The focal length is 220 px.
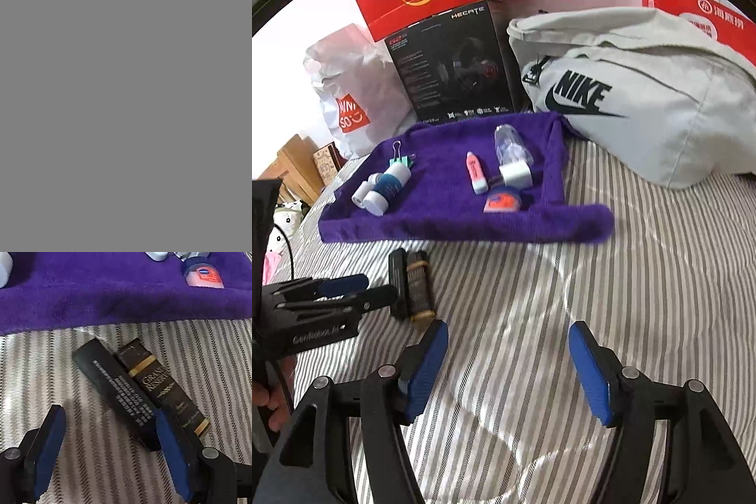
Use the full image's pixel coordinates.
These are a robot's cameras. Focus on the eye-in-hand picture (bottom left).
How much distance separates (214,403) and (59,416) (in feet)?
0.355

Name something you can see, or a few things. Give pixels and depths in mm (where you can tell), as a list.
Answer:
- dark carton (140,395): 132 mm
- purple towel (60,283)
- pink jar (203,276): 166 mm

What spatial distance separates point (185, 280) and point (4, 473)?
19.5cm

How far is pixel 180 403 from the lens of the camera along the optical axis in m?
0.137

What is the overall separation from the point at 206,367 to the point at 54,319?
114 millimetres

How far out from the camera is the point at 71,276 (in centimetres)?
15.6

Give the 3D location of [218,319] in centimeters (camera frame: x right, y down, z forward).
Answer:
(8.2, -5.0, 18.1)

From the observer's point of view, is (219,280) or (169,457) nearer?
(169,457)

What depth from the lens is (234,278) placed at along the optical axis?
0.183 meters

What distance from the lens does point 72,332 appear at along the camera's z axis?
5.73 inches

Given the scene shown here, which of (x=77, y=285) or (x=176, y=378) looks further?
(x=176, y=378)

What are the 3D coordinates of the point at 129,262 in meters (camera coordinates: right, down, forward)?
(0.004, -0.099, 0.175)

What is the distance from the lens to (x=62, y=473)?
115 millimetres

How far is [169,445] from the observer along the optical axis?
0.320 feet

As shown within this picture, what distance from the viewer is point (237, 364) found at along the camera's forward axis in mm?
171

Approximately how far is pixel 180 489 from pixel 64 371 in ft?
0.317

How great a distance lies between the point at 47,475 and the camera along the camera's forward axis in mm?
81

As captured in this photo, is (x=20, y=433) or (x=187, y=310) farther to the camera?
(x=187, y=310)
